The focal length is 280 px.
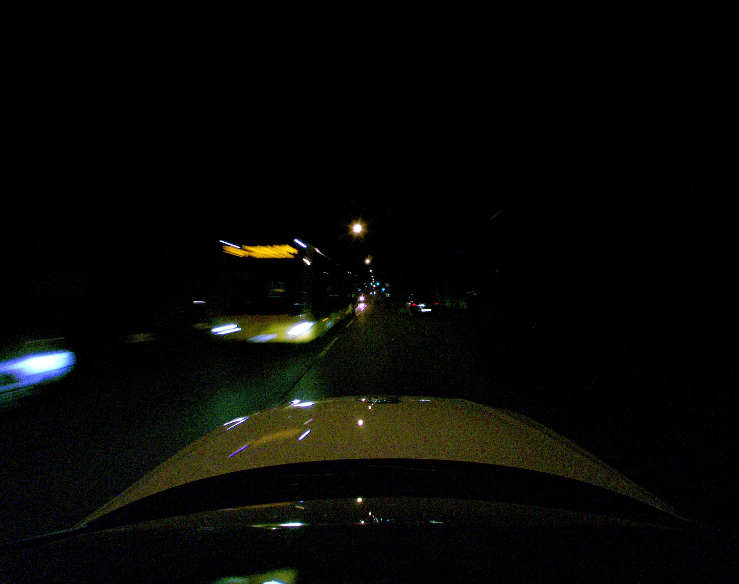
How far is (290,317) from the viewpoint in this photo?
7.71 m

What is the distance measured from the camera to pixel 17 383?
3.92 m

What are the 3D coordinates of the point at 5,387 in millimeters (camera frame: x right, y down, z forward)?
(-5054, 1310, 3783)

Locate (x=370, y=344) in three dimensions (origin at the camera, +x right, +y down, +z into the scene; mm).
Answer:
(-132, 1596, 8333)

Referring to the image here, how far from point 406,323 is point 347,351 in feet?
21.4

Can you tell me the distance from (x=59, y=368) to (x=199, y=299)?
31.8ft

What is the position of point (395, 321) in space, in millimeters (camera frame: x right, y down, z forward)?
(1076, 1619, 14477)

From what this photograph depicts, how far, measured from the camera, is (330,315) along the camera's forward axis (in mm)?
10430

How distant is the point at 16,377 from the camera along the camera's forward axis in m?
3.87

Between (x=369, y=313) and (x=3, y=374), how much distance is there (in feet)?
56.7

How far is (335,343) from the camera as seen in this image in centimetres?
845

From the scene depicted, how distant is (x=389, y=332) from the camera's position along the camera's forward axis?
10.7 m

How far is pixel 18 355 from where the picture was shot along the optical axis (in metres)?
3.91

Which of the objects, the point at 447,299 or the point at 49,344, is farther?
the point at 447,299

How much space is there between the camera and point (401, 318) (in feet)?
53.9

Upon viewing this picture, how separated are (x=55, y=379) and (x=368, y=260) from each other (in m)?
55.8

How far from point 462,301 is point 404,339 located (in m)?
11.0

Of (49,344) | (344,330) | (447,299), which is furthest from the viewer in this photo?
(447,299)

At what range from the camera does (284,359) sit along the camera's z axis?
21.9 ft

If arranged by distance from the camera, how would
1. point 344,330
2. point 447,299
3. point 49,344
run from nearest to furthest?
point 49,344 → point 344,330 → point 447,299

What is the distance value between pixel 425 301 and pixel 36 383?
13924 millimetres
